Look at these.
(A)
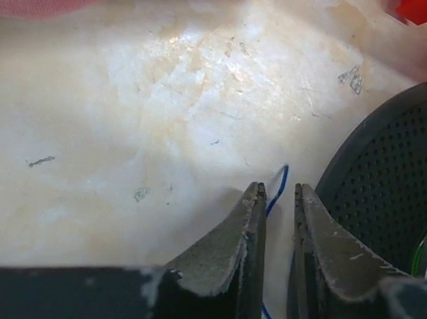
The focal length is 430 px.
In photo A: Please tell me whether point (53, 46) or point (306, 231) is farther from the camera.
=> Point (53, 46).
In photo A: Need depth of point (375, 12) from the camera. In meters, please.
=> 0.173 m.
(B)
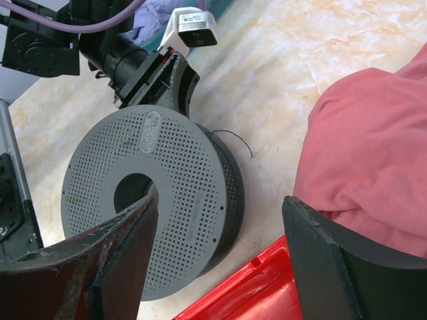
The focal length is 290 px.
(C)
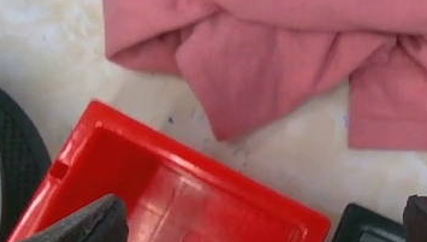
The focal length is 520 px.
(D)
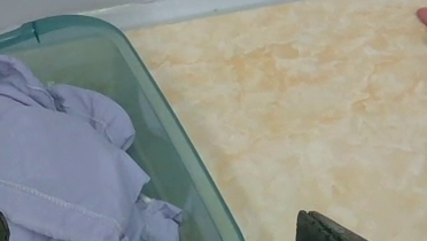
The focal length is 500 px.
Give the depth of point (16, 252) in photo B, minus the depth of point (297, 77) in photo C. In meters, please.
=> 0.194 m.
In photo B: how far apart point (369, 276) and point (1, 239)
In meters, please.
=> 0.593 m.
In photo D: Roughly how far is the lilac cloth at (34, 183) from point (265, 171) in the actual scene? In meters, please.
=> 0.210 m.
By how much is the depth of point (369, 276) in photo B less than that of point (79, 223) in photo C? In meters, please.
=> 0.061 m.
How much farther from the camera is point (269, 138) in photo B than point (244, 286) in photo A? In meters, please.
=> 0.298 m.
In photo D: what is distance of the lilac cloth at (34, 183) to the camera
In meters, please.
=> 0.351 m.
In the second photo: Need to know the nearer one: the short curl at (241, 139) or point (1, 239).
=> The short curl at (241, 139).
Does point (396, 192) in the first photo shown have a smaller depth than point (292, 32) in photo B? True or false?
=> True.
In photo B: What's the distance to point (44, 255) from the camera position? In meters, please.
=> 0.078 m.
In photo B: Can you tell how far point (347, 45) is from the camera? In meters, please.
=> 0.384 m.
